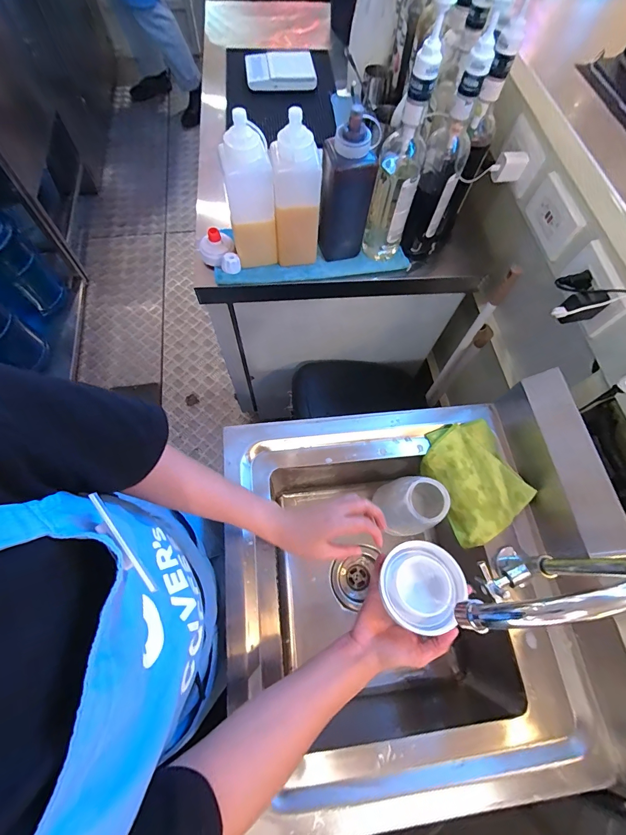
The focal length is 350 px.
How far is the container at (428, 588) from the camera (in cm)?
43.6
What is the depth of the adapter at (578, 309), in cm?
49.2
